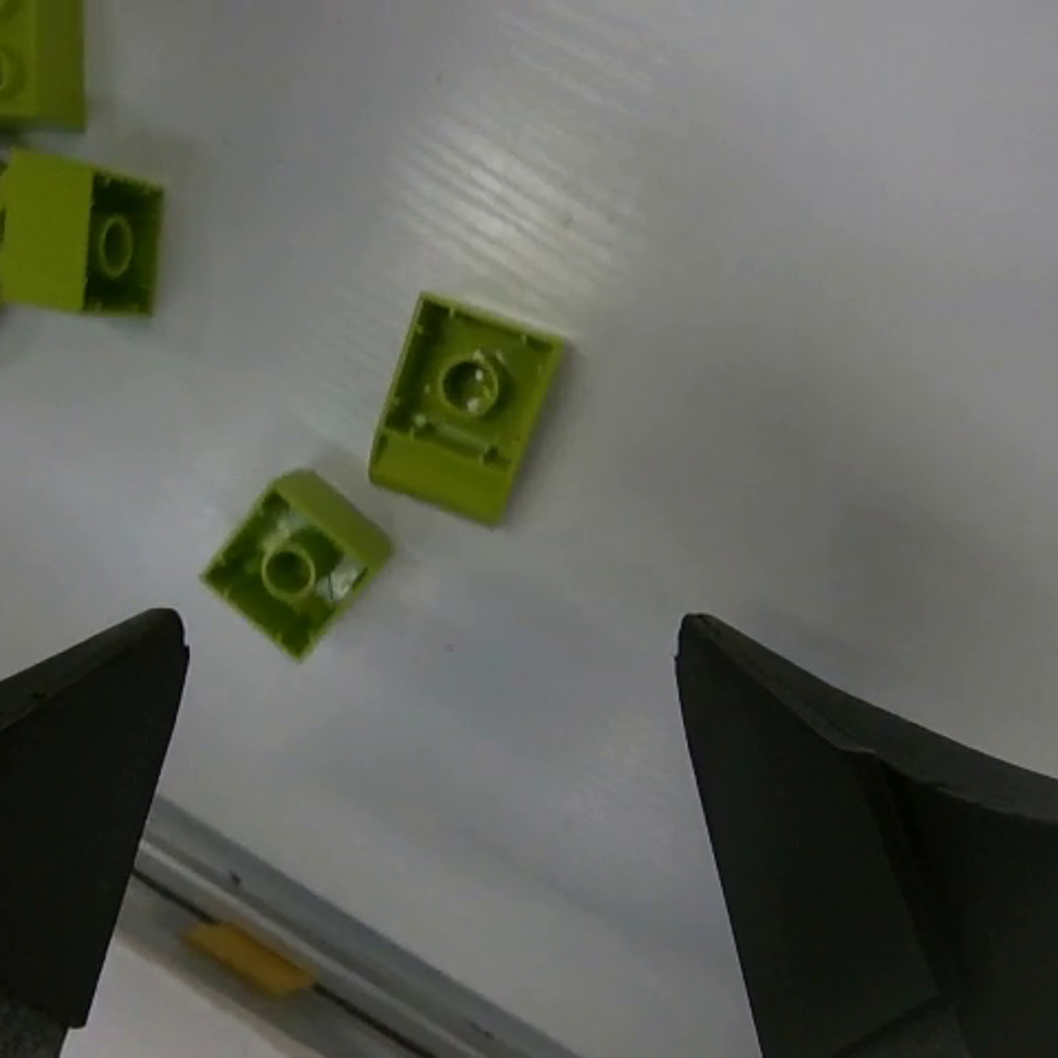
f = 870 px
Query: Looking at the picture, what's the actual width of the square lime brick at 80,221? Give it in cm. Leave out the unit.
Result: 3.4
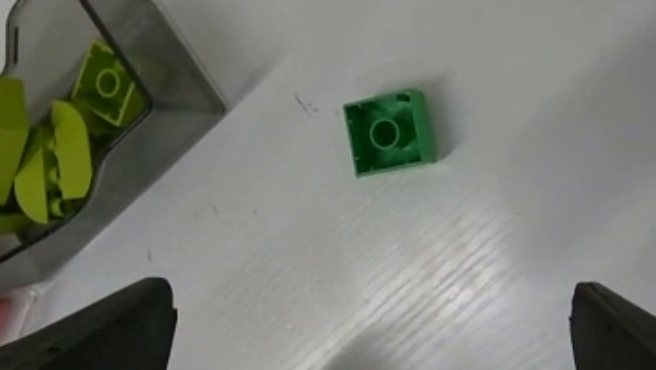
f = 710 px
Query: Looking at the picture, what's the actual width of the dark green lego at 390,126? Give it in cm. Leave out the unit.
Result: 3.5
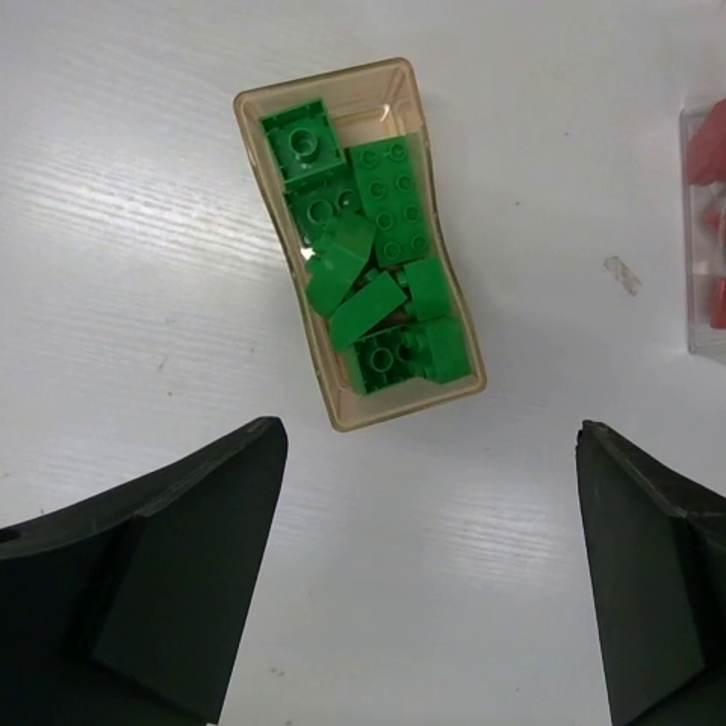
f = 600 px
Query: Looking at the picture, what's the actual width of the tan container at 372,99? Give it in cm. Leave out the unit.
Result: 8.0
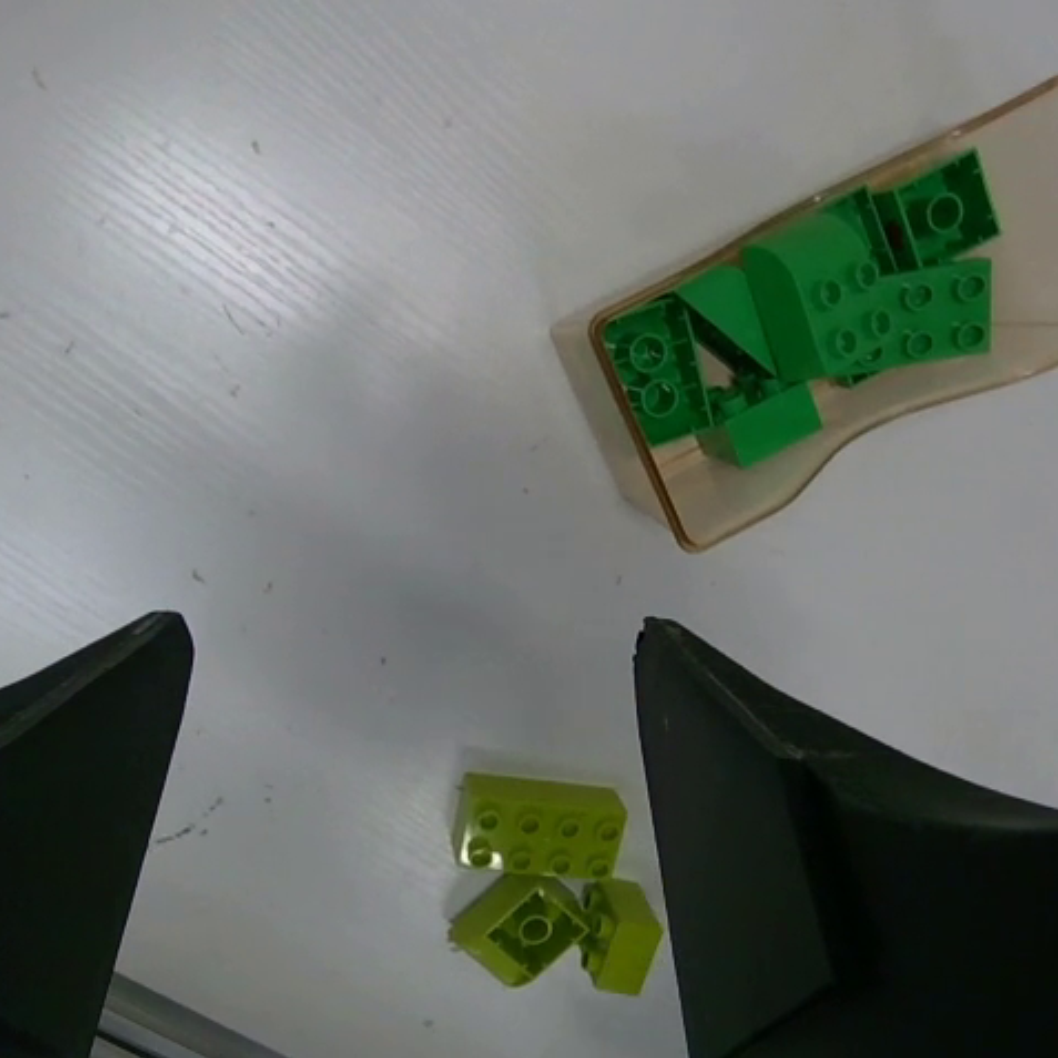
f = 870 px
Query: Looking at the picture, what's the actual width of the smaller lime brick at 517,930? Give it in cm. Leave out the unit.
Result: 4.4
